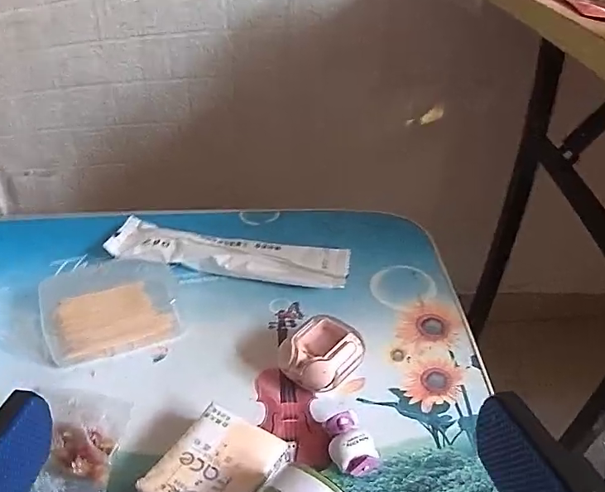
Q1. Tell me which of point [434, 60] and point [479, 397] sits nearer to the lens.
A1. Point [479, 397].

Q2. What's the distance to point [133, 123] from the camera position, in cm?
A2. Around 80.3 centimetres.

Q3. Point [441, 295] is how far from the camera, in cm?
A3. Around 35.8 centimetres.

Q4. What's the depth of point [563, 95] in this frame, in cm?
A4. Around 73.4 centimetres.

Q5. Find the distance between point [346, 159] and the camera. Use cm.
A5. Around 84.8 centimetres.

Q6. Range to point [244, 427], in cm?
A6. Around 23.9 centimetres.

